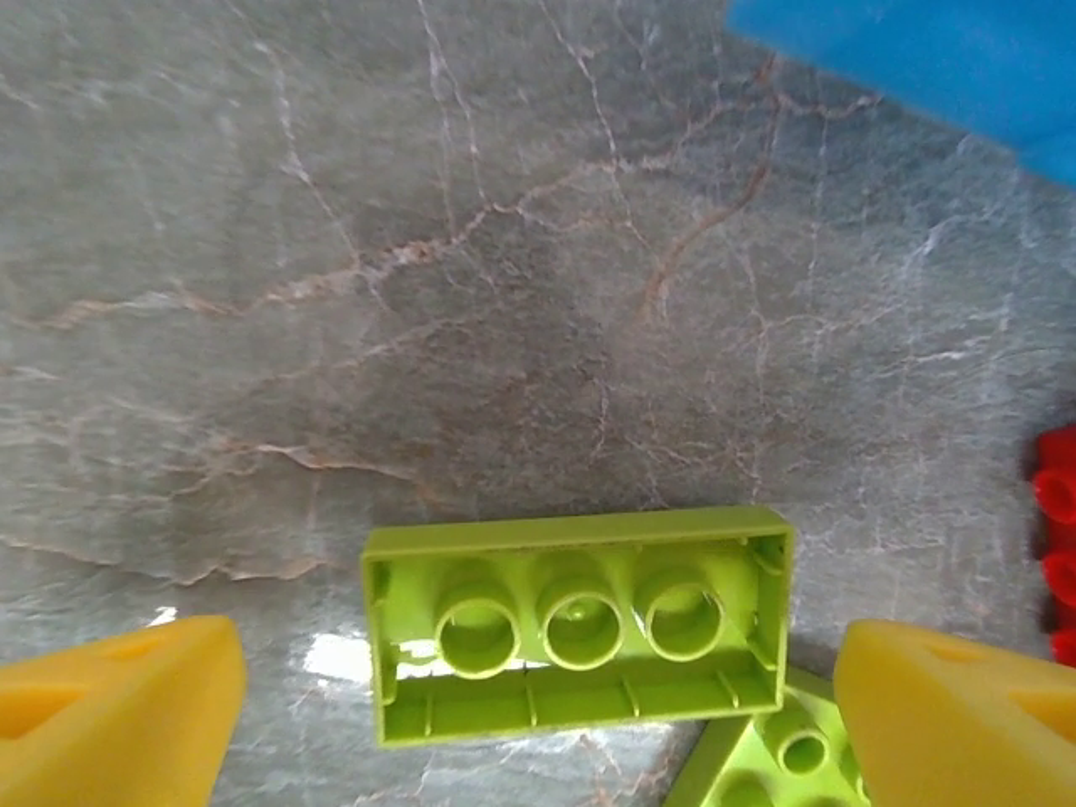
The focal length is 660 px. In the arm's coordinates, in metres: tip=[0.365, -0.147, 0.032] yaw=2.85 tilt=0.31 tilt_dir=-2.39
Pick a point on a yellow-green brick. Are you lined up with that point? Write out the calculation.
Yellow-green brick: pixel (580, 622)
Where the gripper would land: (532, 629)
Gap right in the picture ~ 0.008 m
Gap up in the picture ~ -0.003 m
Picture right, in the arm's axes = (cos(yaw), sin(yaw)) = (cos(2.85), sin(2.85)) = (-0.958, 0.287)
Picture up, in the arm's axes = (-sin(yaw), cos(yaw)) = (-0.287, -0.958)
Move = gap right * picture right + gap up * picture up = 0.008 * (-0.958, 0.287) + (-0.003) * (-0.287, -0.958) = (-0.007, 0.005) m
Target = tip + move = (0.365, -0.147) + (-0.007, 0.005) = (0.358, -0.142) m
Distance to move = sqrt((-0.007)**2 + 0.005**2) = 0.009 m
Lined up (within 0.02 m)? 0.009 < 0.02, so yes
